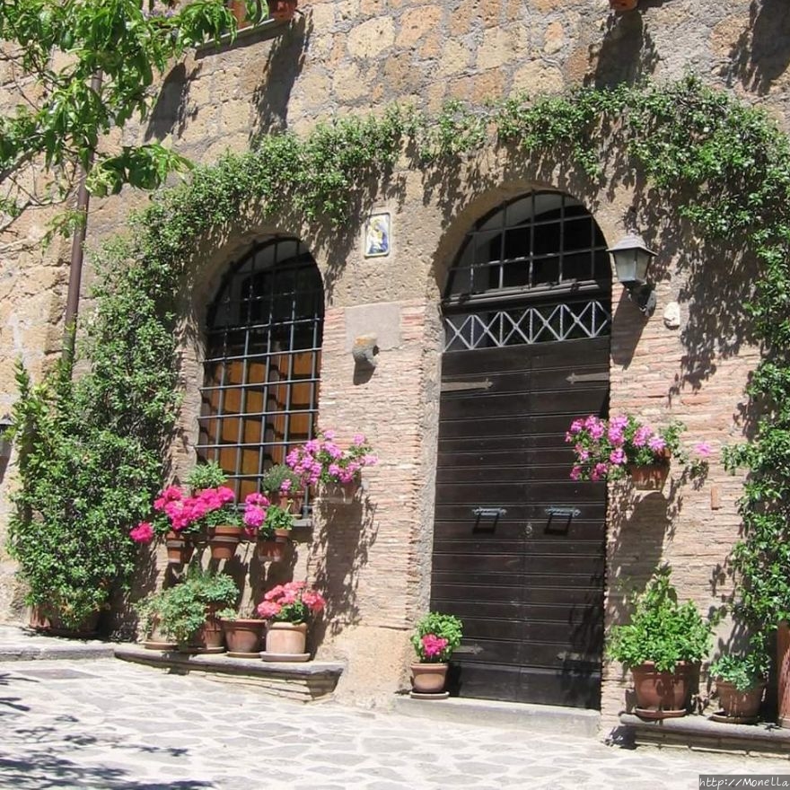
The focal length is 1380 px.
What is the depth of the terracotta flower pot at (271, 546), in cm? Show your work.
Endpoints: (276, 529), (276, 563)
Real span ≈ 23.7 cm
Apparent span = 563 − 529 = 34 px
Distance from the camera = focal length × real span ÷ apparent span = 1380 × 23.7 ÷ 34 = 961.9 cm
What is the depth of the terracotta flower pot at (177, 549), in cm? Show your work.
Endpoints: (179, 534), (179, 569)
Real span ≈ 26.4 cm
Apparent span = 569 − 534 = 35 px
Distance from the camera = focal length × real span ÷ apparent span = 1380 × 26.4 ÷ 35 = 1040.9 cm
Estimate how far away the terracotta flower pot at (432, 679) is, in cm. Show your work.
Endpoints: (410, 679), (446, 679)
Real span ≈ 23.1 cm
Apparent span = 446 − 410 = 36 px
Distance from the camera = focal length × real span ÷ apparent span = 1380 × 23.1 ÷ 36 = 885.5 cm
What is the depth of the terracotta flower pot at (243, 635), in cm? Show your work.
Endpoints: (224, 637), (264, 637)
Real span ≈ 27.9 cm
Apparent span = 264 − 224 = 40 px
Distance from the camera = focal length × real span ÷ apparent span = 1380 × 27.9 ÷ 40 = 962.5 cm
